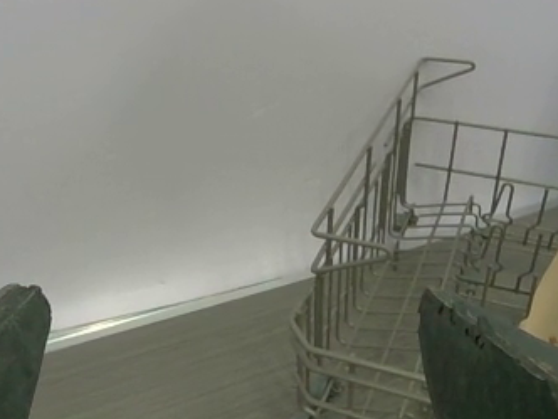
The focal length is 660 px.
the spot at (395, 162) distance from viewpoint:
0.853 meters
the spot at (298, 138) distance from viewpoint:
0.792 meters
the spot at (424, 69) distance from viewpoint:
0.823 meters
